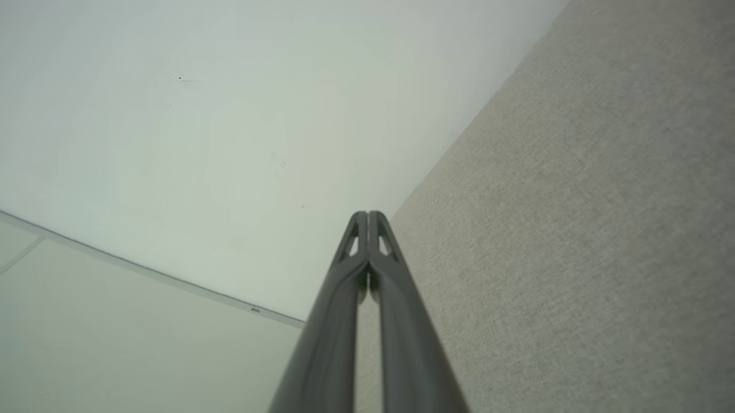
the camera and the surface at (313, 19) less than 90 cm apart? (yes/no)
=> yes
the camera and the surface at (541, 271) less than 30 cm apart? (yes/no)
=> yes
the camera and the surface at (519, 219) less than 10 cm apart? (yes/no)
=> no
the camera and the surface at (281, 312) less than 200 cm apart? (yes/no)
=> yes
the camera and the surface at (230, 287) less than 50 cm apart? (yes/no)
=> no
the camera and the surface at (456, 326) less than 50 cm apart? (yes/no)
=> yes
